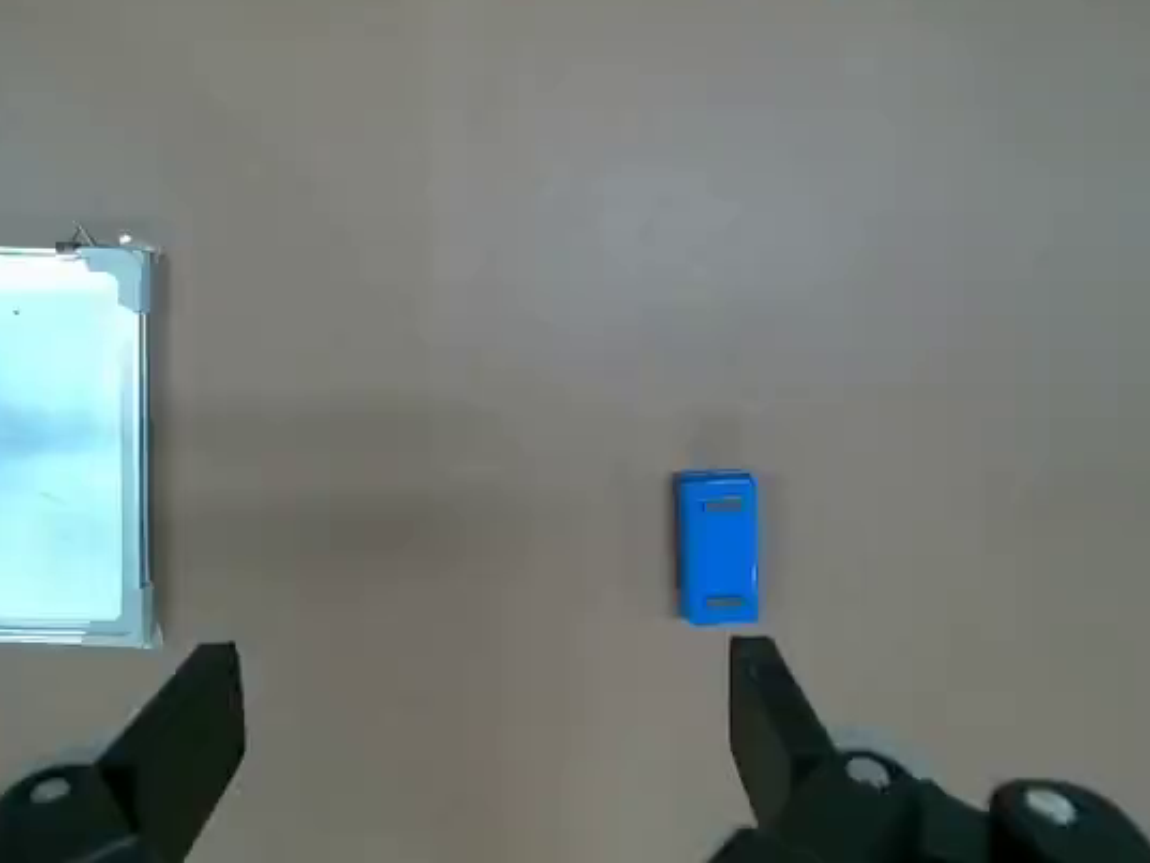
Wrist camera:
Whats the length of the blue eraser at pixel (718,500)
110 mm

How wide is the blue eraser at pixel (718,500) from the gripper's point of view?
56 mm

